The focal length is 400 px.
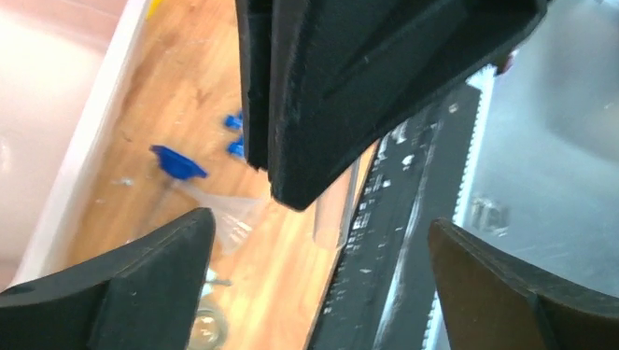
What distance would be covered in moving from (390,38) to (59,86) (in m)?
0.405

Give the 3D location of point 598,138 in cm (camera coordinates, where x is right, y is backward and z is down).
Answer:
(44.6, -60.2, -5.6)

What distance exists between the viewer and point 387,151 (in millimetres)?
488

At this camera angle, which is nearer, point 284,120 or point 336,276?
point 284,120

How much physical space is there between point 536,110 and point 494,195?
0.166 m

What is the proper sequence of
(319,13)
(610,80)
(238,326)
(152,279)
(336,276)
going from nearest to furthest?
(319,13) < (152,279) < (238,326) < (336,276) < (610,80)

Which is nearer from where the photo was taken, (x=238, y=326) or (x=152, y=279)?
(x=152, y=279)

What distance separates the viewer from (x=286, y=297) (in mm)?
408

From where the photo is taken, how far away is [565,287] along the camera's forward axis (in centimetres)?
8.3

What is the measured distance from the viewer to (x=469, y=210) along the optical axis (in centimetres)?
49.6

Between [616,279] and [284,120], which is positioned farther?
[616,279]

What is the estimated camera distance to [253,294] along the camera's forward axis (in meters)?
0.399

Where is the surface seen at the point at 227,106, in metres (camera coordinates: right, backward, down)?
(-0.089, -0.442, -0.075)

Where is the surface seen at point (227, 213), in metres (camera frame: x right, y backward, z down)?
(-0.083, -0.412, 0.039)

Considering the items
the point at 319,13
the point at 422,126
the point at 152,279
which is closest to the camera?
the point at 319,13

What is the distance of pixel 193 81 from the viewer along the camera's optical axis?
0.439 m

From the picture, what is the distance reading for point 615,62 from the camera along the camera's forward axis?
0.666 meters

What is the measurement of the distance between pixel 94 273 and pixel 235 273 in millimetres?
324

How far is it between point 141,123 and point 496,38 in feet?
1.256

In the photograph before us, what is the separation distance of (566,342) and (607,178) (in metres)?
0.657

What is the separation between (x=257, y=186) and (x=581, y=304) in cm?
37.4

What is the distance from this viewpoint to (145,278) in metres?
0.096

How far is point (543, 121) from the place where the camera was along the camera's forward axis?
57.7 centimetres
